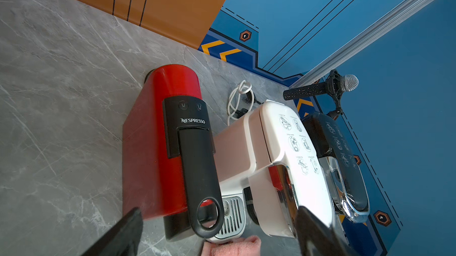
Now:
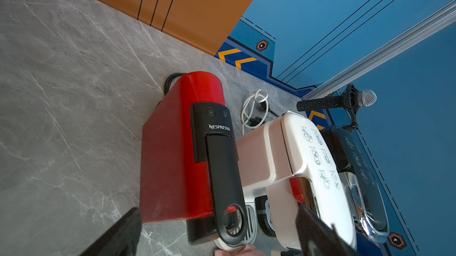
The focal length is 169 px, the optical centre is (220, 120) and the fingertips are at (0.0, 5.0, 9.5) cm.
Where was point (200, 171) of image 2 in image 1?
[174, 166]
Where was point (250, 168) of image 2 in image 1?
[232, 159]
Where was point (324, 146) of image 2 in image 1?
[303, 132]
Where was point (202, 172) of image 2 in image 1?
[176, 167]
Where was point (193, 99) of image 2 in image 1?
[166, 93]
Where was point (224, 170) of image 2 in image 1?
[198, 163]
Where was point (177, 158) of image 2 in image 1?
[152, 155]
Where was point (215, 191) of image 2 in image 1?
[188, 185]
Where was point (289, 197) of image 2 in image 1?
[269, 186]
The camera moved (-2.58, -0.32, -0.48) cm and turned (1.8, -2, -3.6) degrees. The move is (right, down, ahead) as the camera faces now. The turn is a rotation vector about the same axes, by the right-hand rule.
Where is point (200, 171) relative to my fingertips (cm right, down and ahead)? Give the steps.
In image 1: (174, 166)
Lens distortion: small
With the camera's turn undone = (174, 166) rotated by (-1.8, 2, 3.6) degrees = (177, 168)
Disparity in x = 177 - 200 = -23 px
Pixels from centre = 177 - 220 = -43 px
Depth = (focal length * move right - pixels from centre * move ahead) / disparity = (169 * (-2.58) - (-43) * (-0.48)) / (-23) = (-436.02 - 20.64) / (-23) = -456.66 / (-23) = 19.9 cm
Right of the camera: about -2.3 cm
Down from the camera: about 5.6 cm
From the fingertips = (right, down, depth) - fingertips = (-2.3, 5.6, 19.9) - (0.0, 5.0, 9.5) = (-2.3, 0.6, 10.4) cm
Between the fingers? no
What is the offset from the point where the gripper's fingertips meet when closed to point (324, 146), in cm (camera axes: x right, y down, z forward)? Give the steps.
In image 1: (303, 132)
Lens distortion: small
With the camera's turn undone = (303, 132) rotated by (-1.8, 2, 3.6) degrees = (310, 143)
Disparity in x = 310 - 324 = -14 px
Pixels from centre = 310 - 220 = 90 px
Depth = (focal length * move right - pixels from centre * move ahead) / disparity = (169 * (-2.58) - 90 * (-0.48)) / (-14) = (-436.02 - (-43.2)) / (-14) = -392.82 / (-14) = 28.1 cm
Right of the camera: about 17.4 cm
Down from the camera: about 4.1 cm
From the fingertips = (right, down, depth) - fingertips = (17.4, 4.1, 28.1) - (0.0, 5.0, 9.5) = (17.4, -0.9, 18.6) cm
Between the fingers? no
